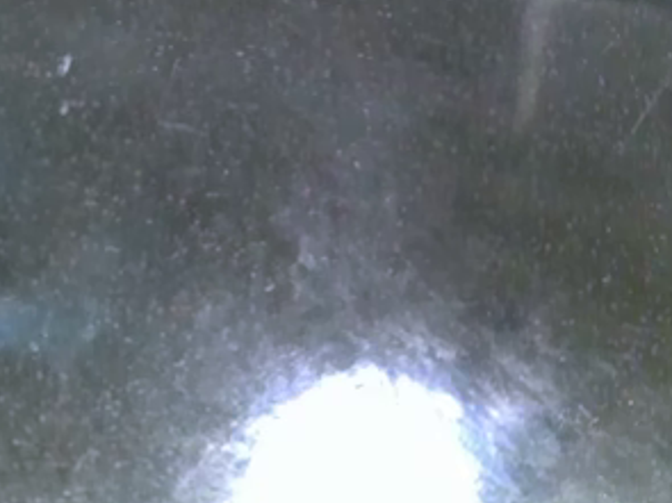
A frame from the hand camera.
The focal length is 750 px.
Q: From this vantage point, how far off is the point at column 274, row 21 in cm? Answer in JSON.
A: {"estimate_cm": 34.8}
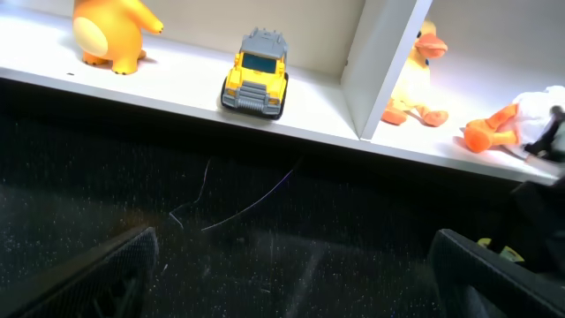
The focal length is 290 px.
Q: From this vantage point, how far off is the point at column 499, row 140 in cm? Answer in JSON.
A: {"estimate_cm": 32.1}
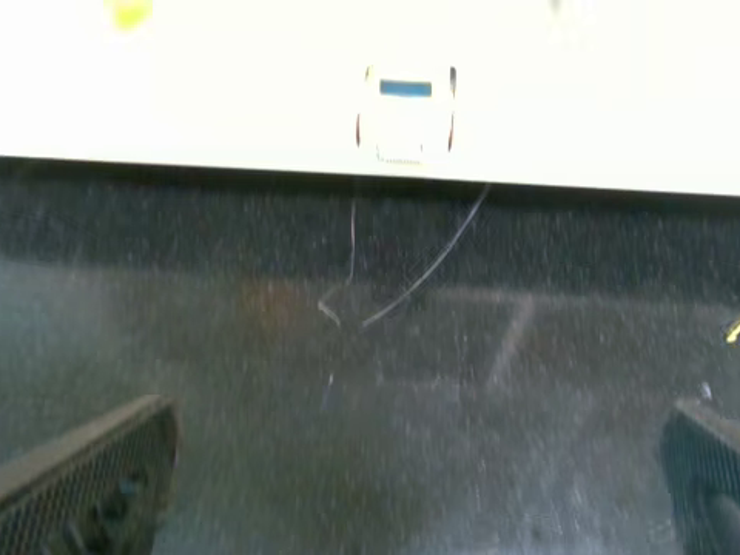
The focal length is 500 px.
Q: From this vantage point, how far off is the point at column 640, row 204 in cm? Answer in JSON.
A: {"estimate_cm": 42.9}
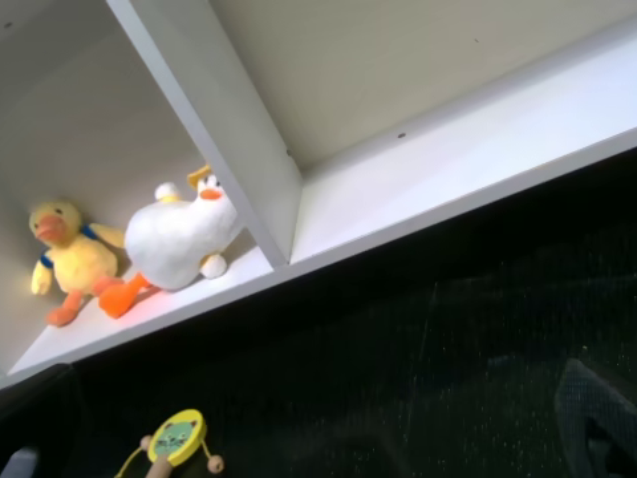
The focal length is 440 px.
Q: From this vantage point, how far off is the point at column 580, row 395 in cm? Answer in JSON.
A: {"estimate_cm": 8.9}
